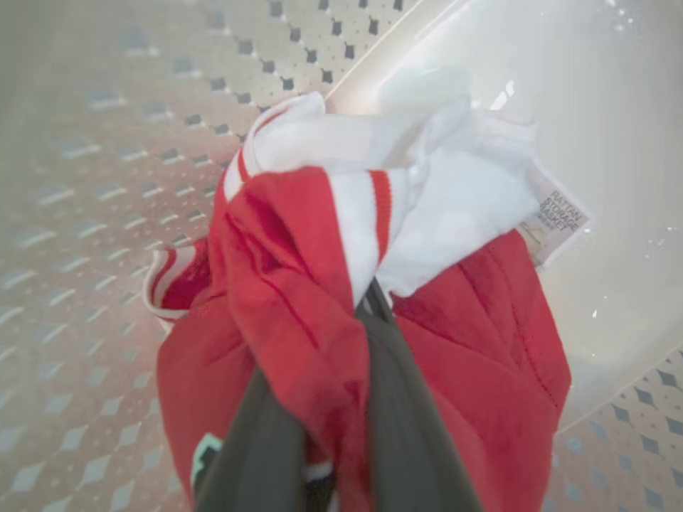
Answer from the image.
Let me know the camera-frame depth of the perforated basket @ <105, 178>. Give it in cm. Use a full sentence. The distance from the camera to the perforated basket @ <105, 178> is 10.2 centimetres.
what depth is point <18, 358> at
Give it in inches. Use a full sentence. From the viewpoint of this photo, point <18, 358> is 4.1 inches away.
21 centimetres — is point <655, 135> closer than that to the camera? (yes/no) yes
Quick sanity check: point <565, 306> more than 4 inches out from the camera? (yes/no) yes
